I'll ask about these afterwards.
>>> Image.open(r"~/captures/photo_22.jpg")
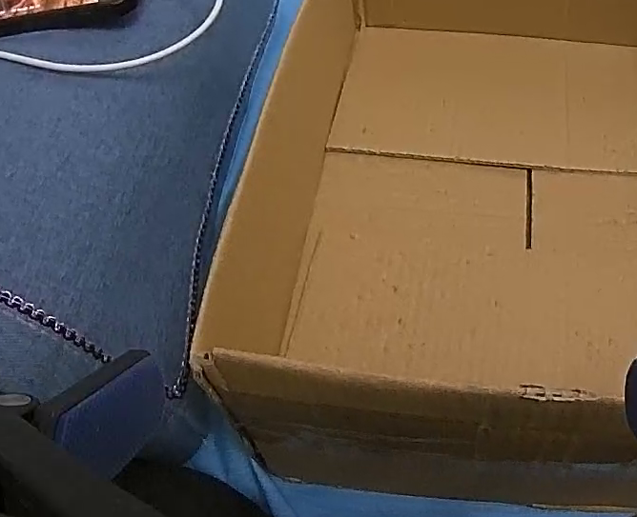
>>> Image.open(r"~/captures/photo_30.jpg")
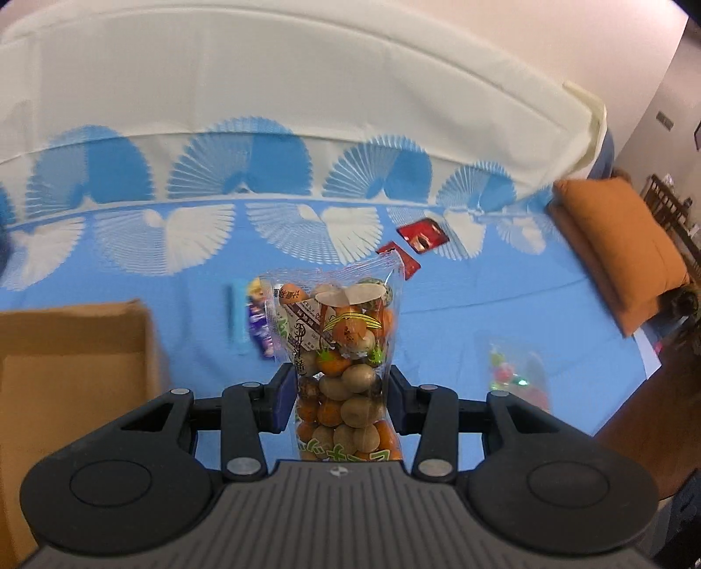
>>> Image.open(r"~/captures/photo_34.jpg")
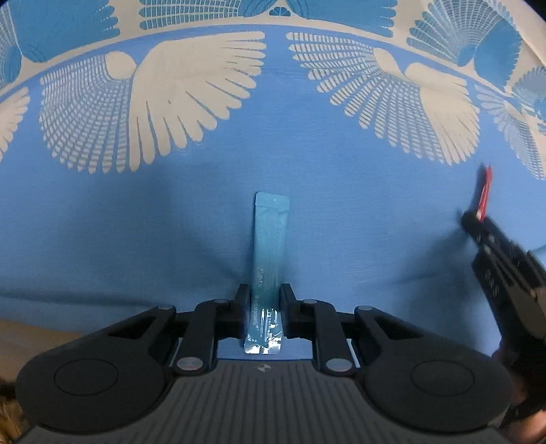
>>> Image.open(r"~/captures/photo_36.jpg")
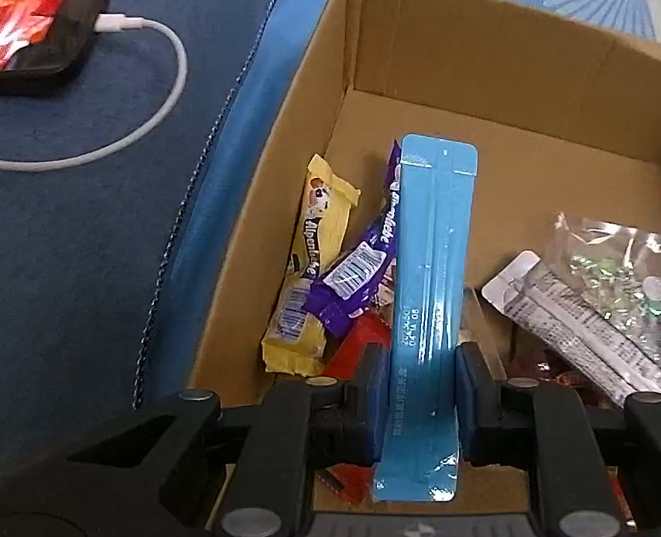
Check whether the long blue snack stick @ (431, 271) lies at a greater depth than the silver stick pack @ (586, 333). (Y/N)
N
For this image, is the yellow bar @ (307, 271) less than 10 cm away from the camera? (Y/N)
N
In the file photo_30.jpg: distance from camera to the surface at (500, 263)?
70.3 cm
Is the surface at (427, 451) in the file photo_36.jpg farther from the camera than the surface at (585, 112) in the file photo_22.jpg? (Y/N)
N
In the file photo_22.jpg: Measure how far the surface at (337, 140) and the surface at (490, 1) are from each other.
15.9 cm
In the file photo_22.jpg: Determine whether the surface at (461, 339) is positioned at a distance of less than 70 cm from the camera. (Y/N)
Y
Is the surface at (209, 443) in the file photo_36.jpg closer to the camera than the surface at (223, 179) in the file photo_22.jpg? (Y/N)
Y
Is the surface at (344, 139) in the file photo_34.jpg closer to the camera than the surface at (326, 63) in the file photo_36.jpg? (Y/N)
Y
